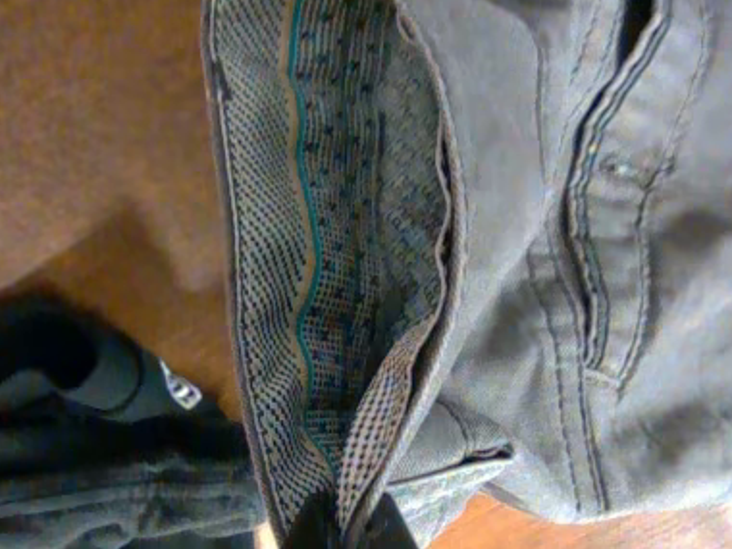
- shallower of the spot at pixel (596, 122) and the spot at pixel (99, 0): the spot at pixel (99, 0)
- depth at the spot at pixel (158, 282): 187 millimetres
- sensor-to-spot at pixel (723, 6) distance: 193 millimetres
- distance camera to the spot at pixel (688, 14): 190 millimetres
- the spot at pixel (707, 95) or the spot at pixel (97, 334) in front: the spot at pixel (97, 334)
